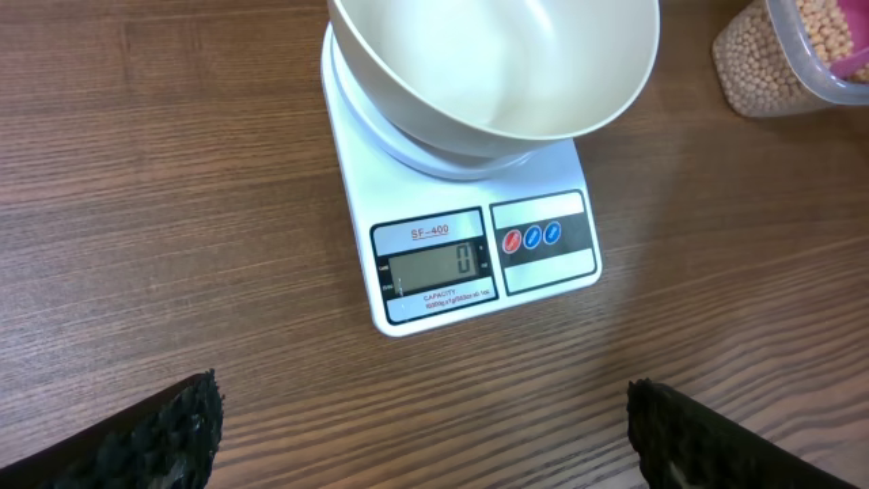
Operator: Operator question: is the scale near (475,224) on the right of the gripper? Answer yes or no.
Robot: yes
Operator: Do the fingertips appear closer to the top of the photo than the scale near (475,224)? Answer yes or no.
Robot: no
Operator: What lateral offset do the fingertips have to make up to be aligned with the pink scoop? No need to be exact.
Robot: right by 11 inches
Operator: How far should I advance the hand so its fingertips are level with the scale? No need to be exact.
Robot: 7 inches
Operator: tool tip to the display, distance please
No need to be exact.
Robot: 6 inches
